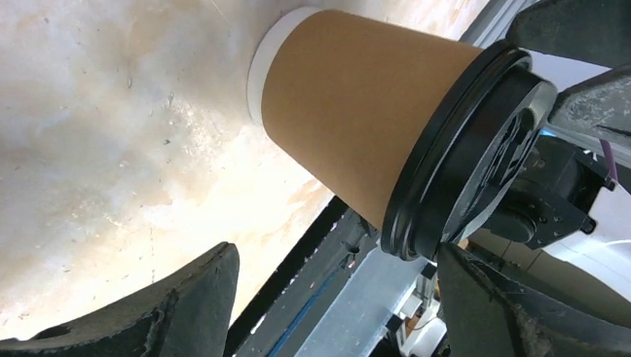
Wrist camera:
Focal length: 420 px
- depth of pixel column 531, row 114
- 144 mm.
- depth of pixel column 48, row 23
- 112 mm.
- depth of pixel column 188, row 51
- 150 mm.
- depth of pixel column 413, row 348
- 974 mm.
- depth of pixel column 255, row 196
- 228 mm.
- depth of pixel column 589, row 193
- 323 mm.
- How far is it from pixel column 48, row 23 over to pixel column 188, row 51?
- 45 mm.
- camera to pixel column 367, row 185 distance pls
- 147 mm.
